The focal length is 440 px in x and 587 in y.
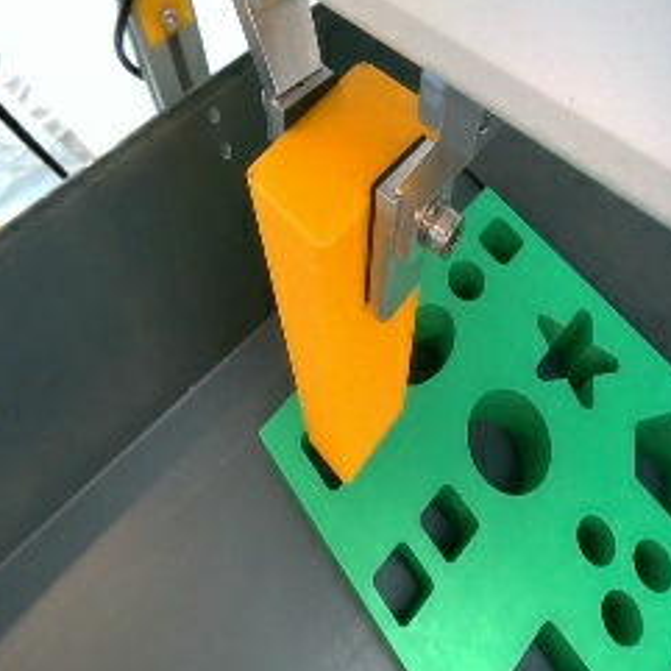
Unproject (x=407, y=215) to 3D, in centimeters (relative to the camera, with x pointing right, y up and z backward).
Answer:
(1.8, 2.3, -11.0)

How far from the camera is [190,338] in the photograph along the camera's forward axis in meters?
0.325

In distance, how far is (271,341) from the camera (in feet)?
1.180

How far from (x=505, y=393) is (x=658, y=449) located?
0.395 ft

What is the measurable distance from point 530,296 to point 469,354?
2.36 inches

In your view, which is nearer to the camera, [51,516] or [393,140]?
[393,140]

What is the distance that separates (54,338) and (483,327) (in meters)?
0.280

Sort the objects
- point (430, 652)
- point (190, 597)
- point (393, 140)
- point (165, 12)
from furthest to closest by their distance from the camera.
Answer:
point (190, 597)
point (165, 12)
point (430, 652)
point (393, 140)

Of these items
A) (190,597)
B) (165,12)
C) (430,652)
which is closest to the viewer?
(430,652)

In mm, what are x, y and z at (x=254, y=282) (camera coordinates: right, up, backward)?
(-64, 31, -343)

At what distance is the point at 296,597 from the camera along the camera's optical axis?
295 millimetres

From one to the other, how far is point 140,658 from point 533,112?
324 mm

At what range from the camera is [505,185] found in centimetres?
39.5

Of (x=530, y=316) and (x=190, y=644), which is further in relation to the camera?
(x=530, y=316)

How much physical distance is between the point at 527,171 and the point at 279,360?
0.246 meters

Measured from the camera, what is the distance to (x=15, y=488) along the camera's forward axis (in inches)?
11.13

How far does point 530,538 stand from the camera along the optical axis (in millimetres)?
260

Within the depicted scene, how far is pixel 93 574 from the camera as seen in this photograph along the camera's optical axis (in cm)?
29.8

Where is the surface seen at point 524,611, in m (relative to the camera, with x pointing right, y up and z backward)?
(0.108, -0.118, -0.247)

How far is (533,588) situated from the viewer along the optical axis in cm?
25.1

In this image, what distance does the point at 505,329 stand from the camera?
0.307 metres

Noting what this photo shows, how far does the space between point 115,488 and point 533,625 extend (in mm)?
288

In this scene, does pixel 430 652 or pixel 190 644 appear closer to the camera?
pixel 430 652
